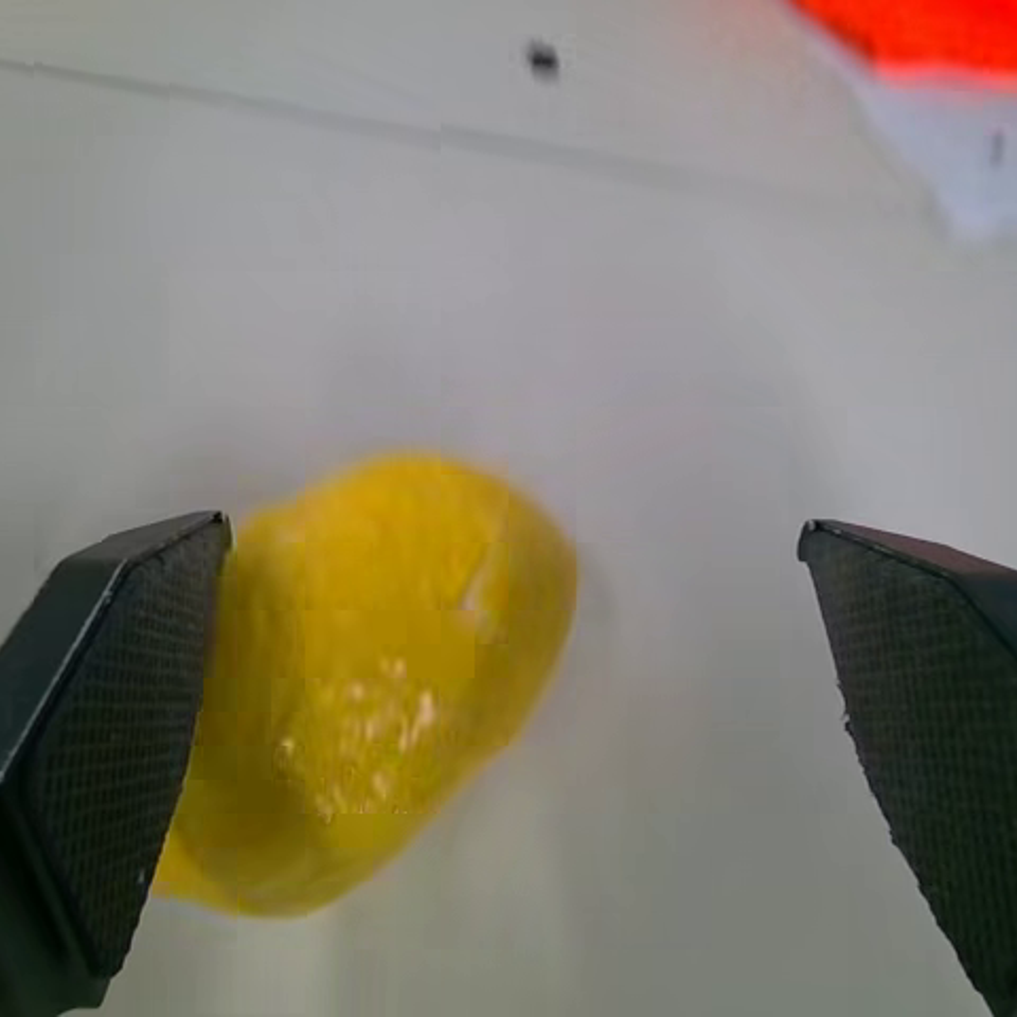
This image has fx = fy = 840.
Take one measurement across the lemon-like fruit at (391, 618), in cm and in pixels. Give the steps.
Physical size: about 6.1 cm
Endpoints: (320, 906), (432, 456)
Size in pixels = sqrt((432 - 320)^2 + (906 - 456)^2) = 464 px
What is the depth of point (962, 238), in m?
0.29
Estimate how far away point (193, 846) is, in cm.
9.4
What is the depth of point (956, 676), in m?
0.07
